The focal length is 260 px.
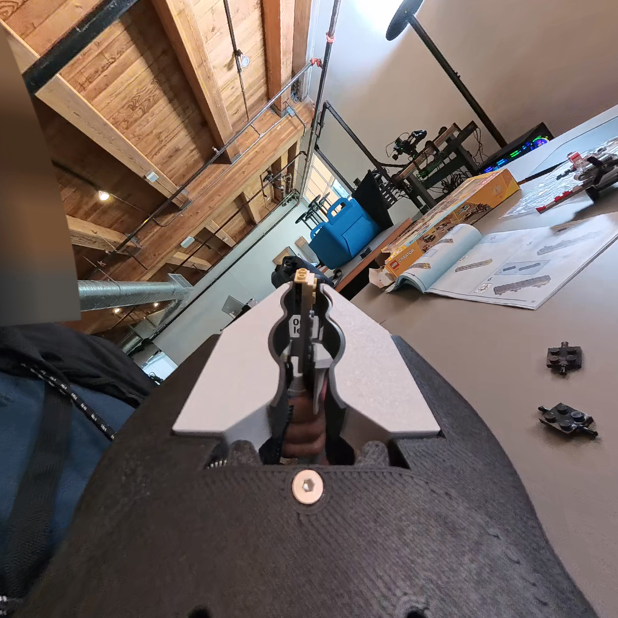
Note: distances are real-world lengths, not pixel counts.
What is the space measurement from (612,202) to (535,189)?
0.599 ft

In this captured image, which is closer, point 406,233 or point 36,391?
point 36,391

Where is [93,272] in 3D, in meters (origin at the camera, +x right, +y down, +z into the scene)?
(-3.309, -0.560, 3.976)

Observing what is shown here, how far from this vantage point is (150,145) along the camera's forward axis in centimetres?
341.8

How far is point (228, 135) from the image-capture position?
395.5 cm

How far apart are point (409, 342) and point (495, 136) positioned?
10.043 feet

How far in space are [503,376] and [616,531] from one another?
0.338 ft

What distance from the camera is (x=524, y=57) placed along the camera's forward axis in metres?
2.102

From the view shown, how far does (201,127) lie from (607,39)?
427.4cm

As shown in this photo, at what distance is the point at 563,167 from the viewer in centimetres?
40.1

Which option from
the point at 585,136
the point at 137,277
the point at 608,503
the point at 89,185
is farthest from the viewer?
the point at 137,277

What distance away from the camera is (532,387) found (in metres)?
0.176

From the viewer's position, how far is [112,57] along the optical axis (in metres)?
2.337

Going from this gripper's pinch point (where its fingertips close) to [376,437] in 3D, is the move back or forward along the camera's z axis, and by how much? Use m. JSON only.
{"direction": "back", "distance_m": 0.088}

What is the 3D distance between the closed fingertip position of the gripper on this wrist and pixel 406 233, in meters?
0.594

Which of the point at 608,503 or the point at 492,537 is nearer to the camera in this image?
the point at 492,537

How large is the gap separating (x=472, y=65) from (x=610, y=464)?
11.659 feet

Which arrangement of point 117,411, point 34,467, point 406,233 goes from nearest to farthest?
point 34,467
point 117,411
point 406,233

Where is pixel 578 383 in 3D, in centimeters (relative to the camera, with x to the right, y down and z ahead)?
(16.4, 4.5, 15.8)

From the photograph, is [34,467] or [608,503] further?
[34,467]

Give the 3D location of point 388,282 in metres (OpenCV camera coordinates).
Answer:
(0.176, -0.060, 0.574)

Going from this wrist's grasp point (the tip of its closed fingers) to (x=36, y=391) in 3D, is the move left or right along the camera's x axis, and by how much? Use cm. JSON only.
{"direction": "left", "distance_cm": 21.7}

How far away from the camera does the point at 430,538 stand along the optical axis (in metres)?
0.045

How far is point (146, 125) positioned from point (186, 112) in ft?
1.939

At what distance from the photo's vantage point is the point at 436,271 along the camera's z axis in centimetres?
40.8

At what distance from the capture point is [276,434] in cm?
7.7

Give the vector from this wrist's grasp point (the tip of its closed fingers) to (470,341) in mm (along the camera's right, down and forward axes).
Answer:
(160, 47, 102)
